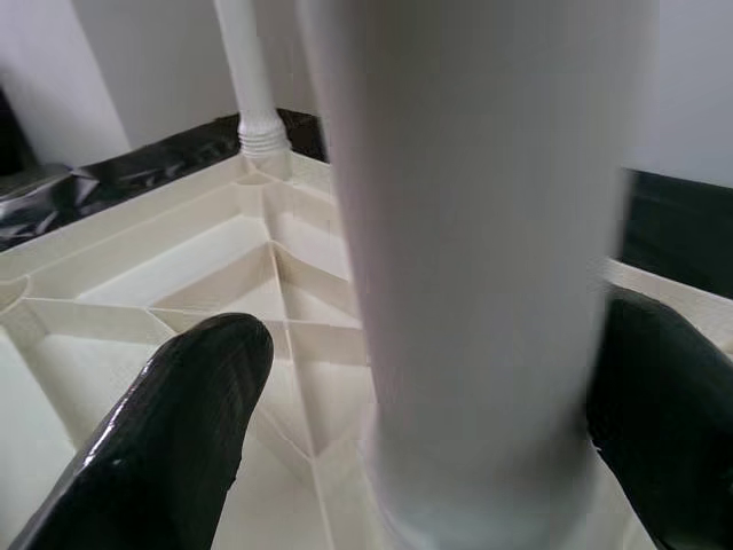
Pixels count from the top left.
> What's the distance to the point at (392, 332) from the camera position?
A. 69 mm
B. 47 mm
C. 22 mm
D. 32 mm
A.
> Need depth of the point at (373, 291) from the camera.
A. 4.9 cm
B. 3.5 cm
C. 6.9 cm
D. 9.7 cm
C.
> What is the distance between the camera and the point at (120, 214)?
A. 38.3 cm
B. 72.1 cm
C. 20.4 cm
A.
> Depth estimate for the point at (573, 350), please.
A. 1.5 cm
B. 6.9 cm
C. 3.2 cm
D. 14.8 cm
B.
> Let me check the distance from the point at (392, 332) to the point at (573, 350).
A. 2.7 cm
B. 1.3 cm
A.
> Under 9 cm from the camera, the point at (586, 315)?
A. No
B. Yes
B.
